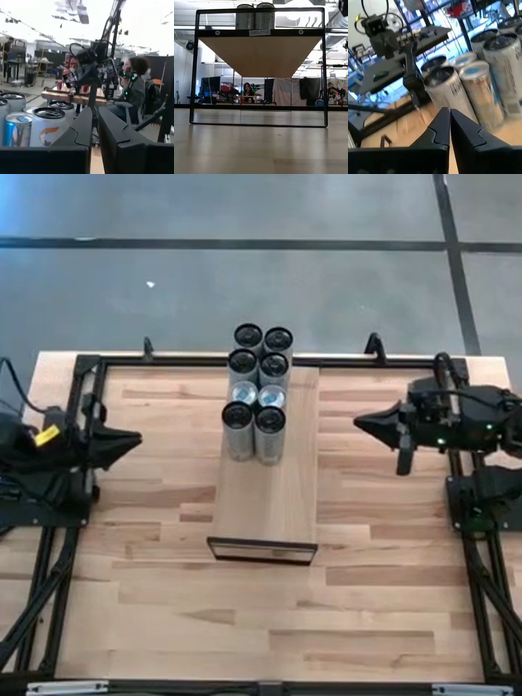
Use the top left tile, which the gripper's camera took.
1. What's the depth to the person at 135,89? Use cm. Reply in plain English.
From the lens, the person at 135,89 is about 204.4 centimeters away.
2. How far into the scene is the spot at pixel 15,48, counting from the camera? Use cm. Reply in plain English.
Measured from the camera, the spot at pixel 15,48 is 539.6 centimeters away.
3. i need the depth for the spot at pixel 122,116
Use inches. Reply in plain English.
The estimated depth of the spot at pixel 122,116 from the camera is 87.9 inches.
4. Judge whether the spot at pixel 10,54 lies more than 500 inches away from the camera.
no
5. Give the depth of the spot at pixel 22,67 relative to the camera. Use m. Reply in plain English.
From the lens, the spot at pixel 22,67 is about 5.617 meters away.
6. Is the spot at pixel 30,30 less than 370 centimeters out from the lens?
no
